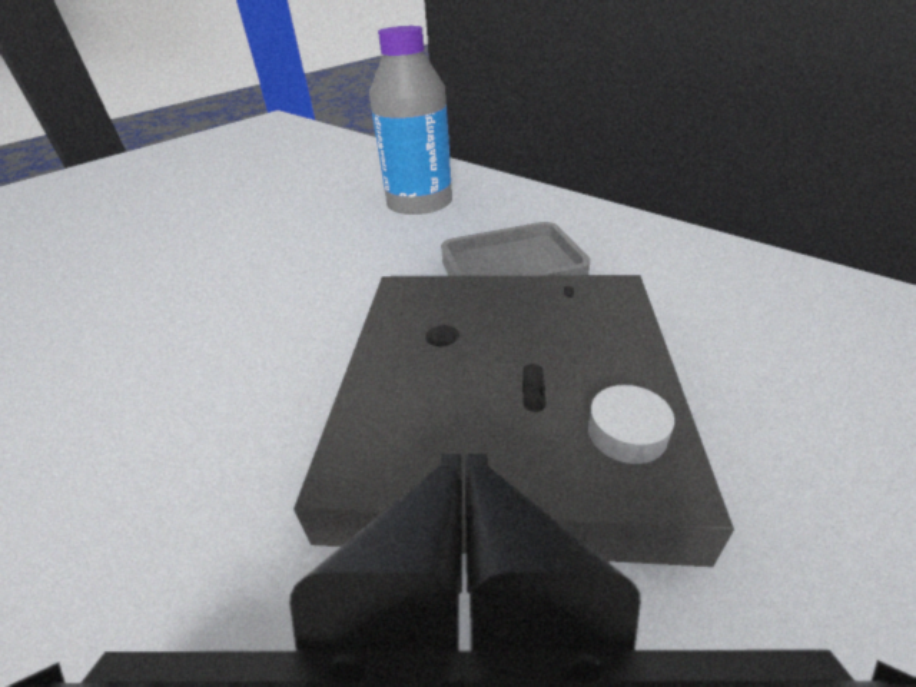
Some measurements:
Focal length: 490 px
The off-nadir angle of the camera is 50 degrees.
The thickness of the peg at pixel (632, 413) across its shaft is 0.027m.
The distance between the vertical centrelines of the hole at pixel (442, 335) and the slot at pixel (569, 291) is 0.071m.
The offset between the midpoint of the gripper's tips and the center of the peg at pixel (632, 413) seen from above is 0.070m.
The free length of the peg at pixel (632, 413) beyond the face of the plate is 0.010m.
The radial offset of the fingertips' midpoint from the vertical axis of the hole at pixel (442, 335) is 0.101m.
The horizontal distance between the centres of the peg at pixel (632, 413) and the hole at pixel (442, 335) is 0.092m.
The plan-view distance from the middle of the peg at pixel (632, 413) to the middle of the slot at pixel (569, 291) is 0.092m.
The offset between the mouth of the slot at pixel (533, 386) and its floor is 0.015m.
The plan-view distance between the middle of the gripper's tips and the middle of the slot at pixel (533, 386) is 0.070m.
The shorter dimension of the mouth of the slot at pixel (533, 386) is 0.009m.
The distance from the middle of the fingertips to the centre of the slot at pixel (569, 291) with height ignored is 0.142m.
